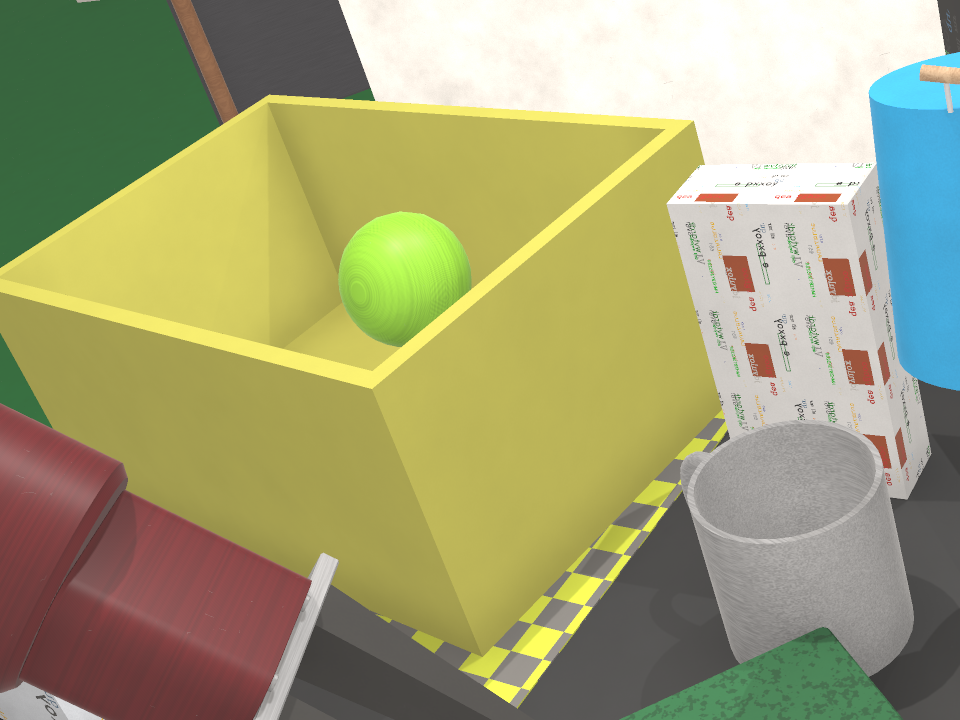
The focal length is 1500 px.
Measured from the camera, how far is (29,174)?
14.526 feet

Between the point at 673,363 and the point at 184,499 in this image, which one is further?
the point at 184,499

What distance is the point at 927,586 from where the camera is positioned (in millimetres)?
714

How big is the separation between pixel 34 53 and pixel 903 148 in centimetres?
549.5

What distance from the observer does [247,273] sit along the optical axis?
1080 mm

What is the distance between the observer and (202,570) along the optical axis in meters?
0.403

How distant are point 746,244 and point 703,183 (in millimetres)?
40

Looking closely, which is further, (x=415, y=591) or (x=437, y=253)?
(x=437, y=253)

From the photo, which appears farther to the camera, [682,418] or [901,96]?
[682,418]

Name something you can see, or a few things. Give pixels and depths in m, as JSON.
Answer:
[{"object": "box", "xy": [800, 303], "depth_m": 0.731}]

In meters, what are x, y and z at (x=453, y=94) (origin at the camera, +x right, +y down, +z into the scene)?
(-0.026, -0.256, 1.447)

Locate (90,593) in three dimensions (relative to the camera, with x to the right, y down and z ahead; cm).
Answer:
(-9.8, 5.9, 37.8)

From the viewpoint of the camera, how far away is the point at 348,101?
3.340 feet

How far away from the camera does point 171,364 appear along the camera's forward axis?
814 millimetres

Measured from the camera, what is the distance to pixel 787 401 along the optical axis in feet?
2.535

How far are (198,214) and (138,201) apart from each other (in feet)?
0.162

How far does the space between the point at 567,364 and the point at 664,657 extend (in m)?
0.157

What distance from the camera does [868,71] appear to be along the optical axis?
1278mm
